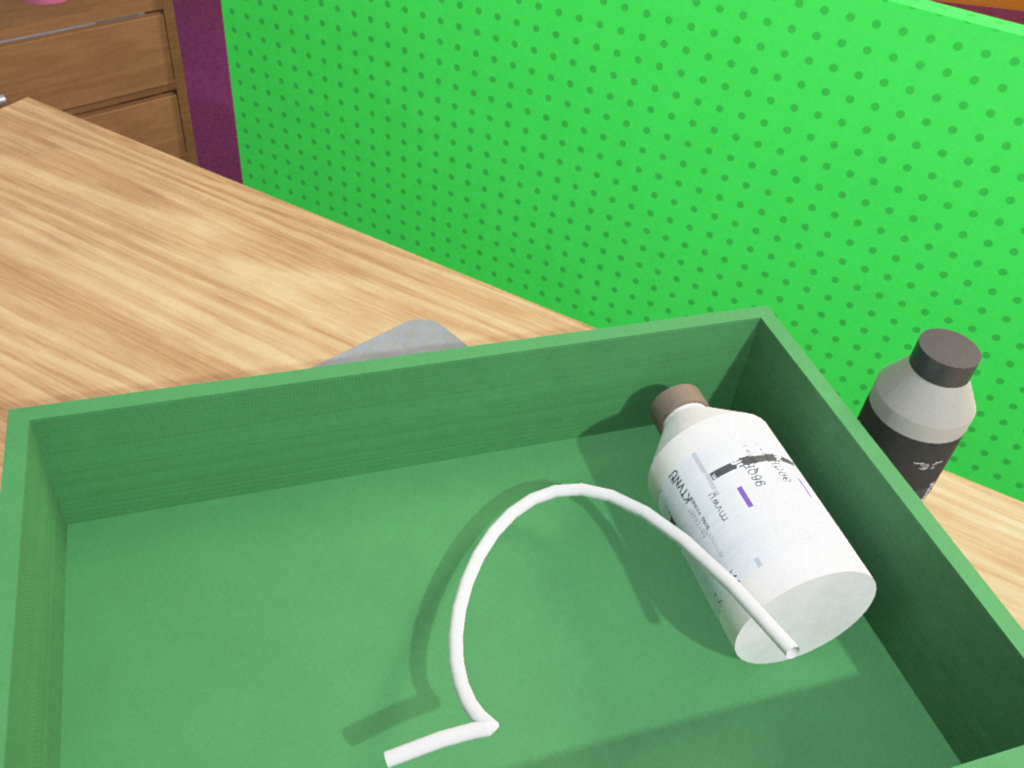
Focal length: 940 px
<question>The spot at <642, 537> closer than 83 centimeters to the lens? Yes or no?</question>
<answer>Yes.</answer>
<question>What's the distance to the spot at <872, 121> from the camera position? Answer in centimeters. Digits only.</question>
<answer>69.1</answer>
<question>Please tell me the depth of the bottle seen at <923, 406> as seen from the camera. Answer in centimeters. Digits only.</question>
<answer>46.4</answer>
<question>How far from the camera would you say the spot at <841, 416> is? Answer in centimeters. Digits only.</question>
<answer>45.8</answer>
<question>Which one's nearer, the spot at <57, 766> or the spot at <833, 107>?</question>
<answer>spot at <57, 766></answer>
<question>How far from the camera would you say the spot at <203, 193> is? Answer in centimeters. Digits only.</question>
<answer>68.7</answer>
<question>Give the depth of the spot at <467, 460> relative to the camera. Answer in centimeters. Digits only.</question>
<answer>51.3</answer>
